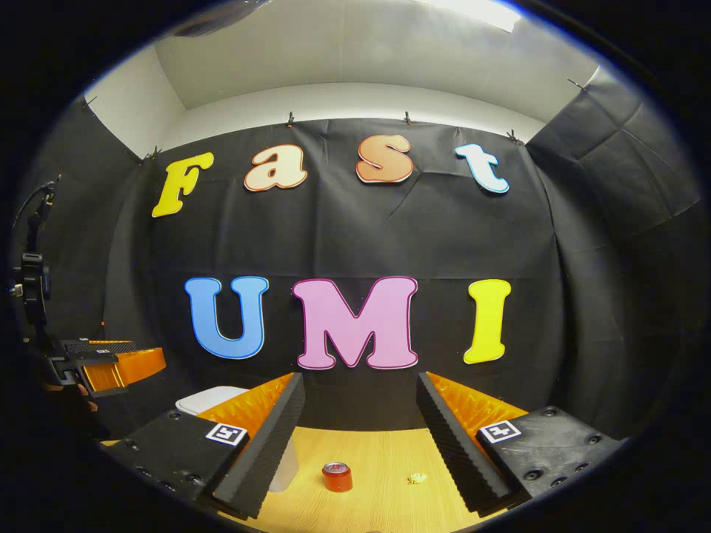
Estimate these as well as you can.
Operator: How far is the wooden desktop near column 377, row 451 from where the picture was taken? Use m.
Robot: roughly 0.519 meters
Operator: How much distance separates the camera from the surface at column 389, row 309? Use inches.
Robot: roughly 26.5 inches
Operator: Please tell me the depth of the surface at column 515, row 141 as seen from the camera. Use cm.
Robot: roughly 89.9 centimeters
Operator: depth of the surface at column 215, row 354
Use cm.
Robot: roughly 64.5 centimeters
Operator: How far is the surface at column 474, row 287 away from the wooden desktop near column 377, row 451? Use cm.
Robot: roughly 67.6 centimeters
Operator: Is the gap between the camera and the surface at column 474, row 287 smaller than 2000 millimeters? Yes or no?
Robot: yes
